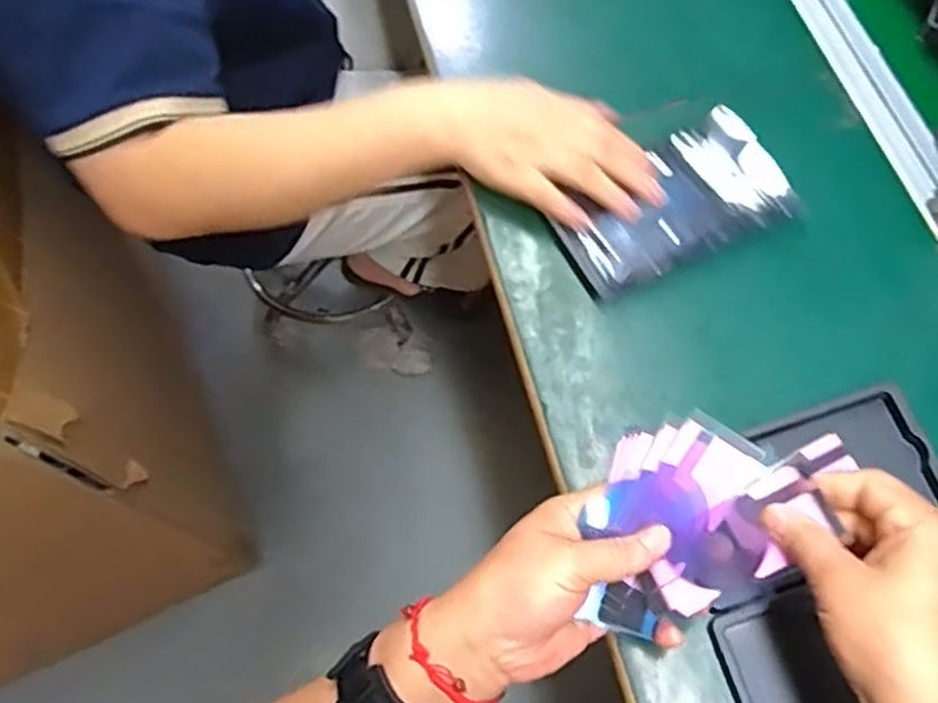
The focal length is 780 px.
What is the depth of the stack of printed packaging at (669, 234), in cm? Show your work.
Endpoints: (575, 273), (769, 153)
Actual span ≈ 16.2 cm
Apparent span = sqrt((769 - 575)^2 + (273 - 153)^2) = 228 px
Depth = focal length * actual span / apparent span = 780 * 16.2 / 228 = 55.4 cm
